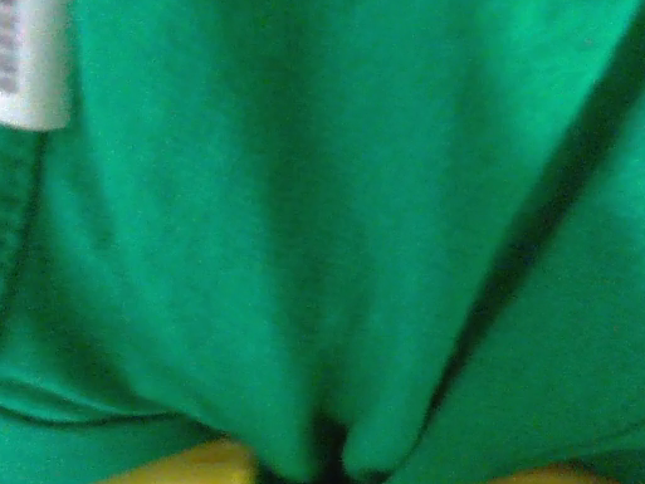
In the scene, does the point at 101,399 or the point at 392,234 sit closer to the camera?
the point at 392,234

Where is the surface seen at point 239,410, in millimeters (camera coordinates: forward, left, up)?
(68, 11, -23)

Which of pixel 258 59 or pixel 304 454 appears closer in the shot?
pixel 258 59

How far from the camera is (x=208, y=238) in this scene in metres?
0.054

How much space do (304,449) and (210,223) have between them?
3.5 centimetres

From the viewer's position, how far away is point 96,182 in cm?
5.8

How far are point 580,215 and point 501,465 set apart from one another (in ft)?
0.109

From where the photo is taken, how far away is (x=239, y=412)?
0.068 metres

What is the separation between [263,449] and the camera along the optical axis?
0.229 ft

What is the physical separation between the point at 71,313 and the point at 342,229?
1.56 inches

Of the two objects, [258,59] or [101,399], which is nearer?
[258,59]

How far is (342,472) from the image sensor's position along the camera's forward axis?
7.6 centimetres

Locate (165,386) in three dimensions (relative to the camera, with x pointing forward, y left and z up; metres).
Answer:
(0.072, 0.023, -0.021)

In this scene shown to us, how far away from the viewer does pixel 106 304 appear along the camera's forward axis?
0.065 meters

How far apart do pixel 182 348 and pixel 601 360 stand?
0.050 metres

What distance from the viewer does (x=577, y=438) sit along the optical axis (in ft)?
0.177

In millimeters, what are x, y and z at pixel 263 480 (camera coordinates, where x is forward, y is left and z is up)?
(76, 9, -38)

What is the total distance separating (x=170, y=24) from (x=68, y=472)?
7.2cm

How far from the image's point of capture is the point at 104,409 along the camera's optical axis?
0.241 feet

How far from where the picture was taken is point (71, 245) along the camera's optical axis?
62 mm
